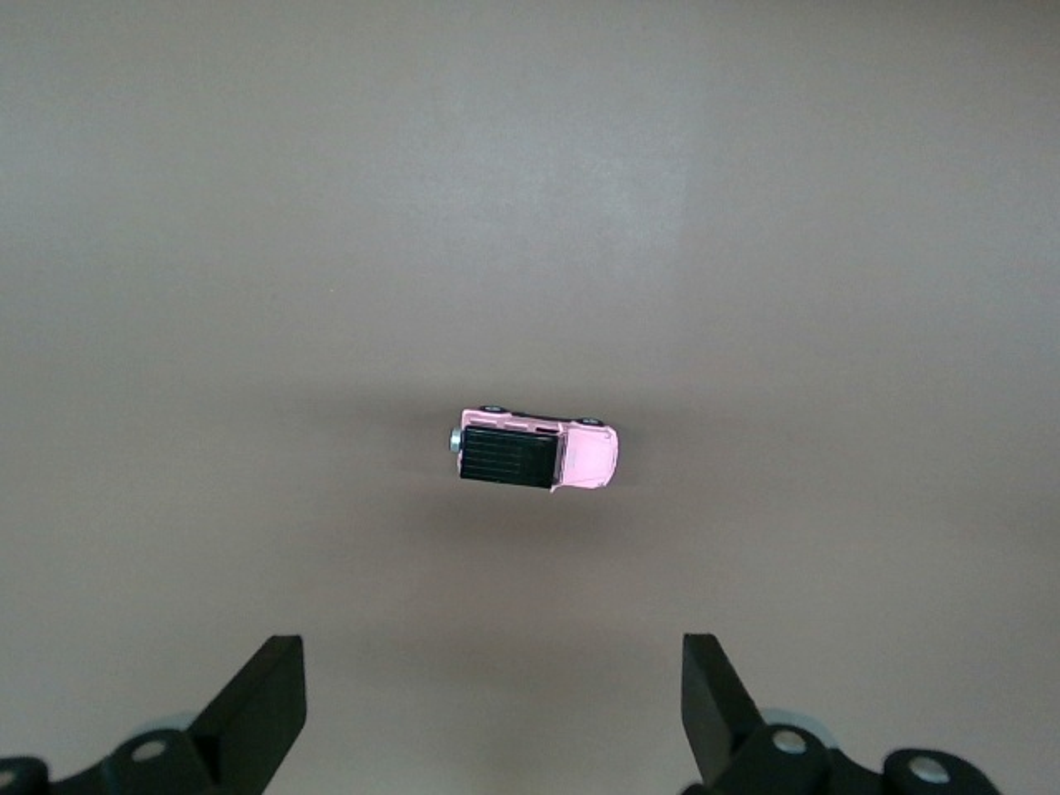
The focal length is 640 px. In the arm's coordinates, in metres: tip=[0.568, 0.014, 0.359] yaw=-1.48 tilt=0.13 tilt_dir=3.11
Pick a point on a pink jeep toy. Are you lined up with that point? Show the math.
Pink jeep toy: at (502, 446)
Going straight down, the gripper lands at: (528, 384)
Gap right in the image ≈ -0.019 m
Gap up in the image ≈ -0.037 m
Image right, in the arm's axes = (cos(yaw), sin(yaw)) = (cos(-1.48), sin(-1.48)) = (0.091, -0.996)
Image up, in the arm's axes = (-sin(yaw), cos(yaw)) = (0.996, 0.091)
Move = gap right · image right + gap up · image up = -0.019 · (0.091, -0.996) + (-0.037) · (0.996, 0.091) = (-0.039, 0.016) m
Target = tip + move = (0.568, 0.014) + (-0.039, 0.016) = (0.529, 0.030) m
Distance to move = √((-0.039)² + 0.016²) = 0.042 m
Lined up (within 0.02 m)? 0.042 ≥ 0.02, so no
